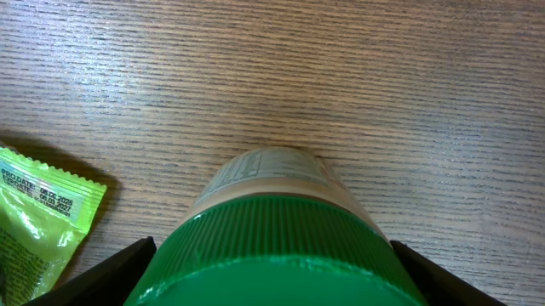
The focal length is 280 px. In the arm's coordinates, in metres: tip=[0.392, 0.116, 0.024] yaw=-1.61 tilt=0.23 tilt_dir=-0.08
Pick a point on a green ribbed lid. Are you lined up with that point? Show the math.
Green ribbed lid: at (271, 250)
Going straight down, the gripper lands at: (269, 212)
Error right in the picture ≈ 0.001 m
Error up in the picture ≈ 0.027 m (measured parallel to the ground, though from here the point appears below the landing spot)
Picture right, in the arm's axes = (cos(yaw), sin(yaw)) = (cos(-1.61), sin(-1.61)) = (-0.039, -0.999)
Picture up, in the arm's axes = (-sin(yaw), cos(yaw)) = (0.999, -0.039)
Move = error right × picture right + error up × picture up = 0.001 × (-0.039, -0.999) + 0.027 × (0.999, -0.039) = (0.027, -0.002) m
New position = tip + move = (0.392, 0.116) + (0.027, -0.002) = (0.419, 0.114) m
Length of the move = √(0.027² + (-0.002)²) = 0.027 m
Lined up (within 0.02 m)? 0.027 ≥ 0.02, so no
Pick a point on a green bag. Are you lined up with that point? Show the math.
Green bag: at (49, 199)
Going straight down, the gripper lands at: (269, 212)
Error right in the picture ≈ -0.095 m
Error up in the picture ≈ 0.008 m
Picture right, in the arm's axes = (cos(yaw), sin(yaw)) = (cos(-1.61), sin(-1.61)) = (-0.039, -0.999)
Picture up, in the arm's axes = (-sin(yaw), cos(yaw)) = (0.999, -0.039)
Move = error right × picture right + error up × picture up = -0.095 × (-0.039, -0.999) + 0.008 × (0.999, -0.039) = (0.012, 0.095) m
New position = tip + move = (0.392, 0.116) + (0.012, 0.095) = (0.404, 0.211) m
Length of the move = √(0.012² + 0.095²) = 0.096 m
Lined up (within 0.02 m)? 0.096 ≥ 0.02, so no
